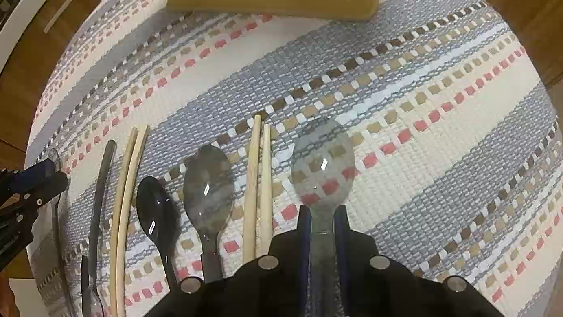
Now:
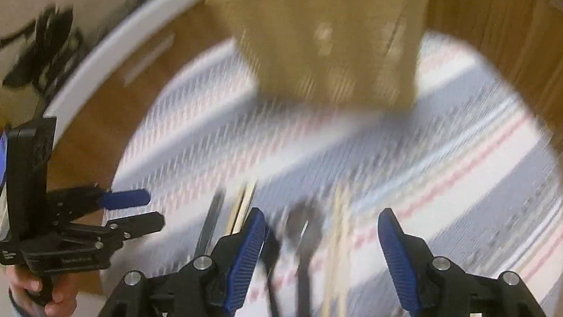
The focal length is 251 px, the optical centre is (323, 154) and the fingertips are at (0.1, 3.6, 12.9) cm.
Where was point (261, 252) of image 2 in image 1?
[153, 230]
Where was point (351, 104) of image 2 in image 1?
[287, 13]
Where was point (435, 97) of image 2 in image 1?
[402, 9]
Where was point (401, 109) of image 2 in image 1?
[356, 19]
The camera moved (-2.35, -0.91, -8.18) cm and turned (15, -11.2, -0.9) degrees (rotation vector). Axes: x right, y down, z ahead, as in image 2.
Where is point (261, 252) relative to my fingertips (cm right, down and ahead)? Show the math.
In image 1: (153, 230)
Lens distortion: too large to triangulate
Depth ≈ 21.3 cm
Right of the camera ≈ -5.6 cm
Down from the camera ≈ 9.1 cm
From the fingertips = (right, down, depth) − fingertips = (-5.6, 9.1, 21.3) − (0.1, 3.6, 12.9) = (-5.7, 5.5, 8.4) cm
Between the fingers? no
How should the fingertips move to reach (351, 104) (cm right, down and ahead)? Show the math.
In image 1: (287, 13)
Lens distortion: too large to triangulate
Depth ≈ 26.2 cm
Right of the camera ≈ 3.1 cm
Down from the camera ≈ -5.4 cm
From the fingertips = (right, down, depth) − fingertips = (3.1, -5.4, 26.2) − (0.1, 3.6, 12.9) = (3.0, -9.0, 13.3) cm
Between the fingers? no
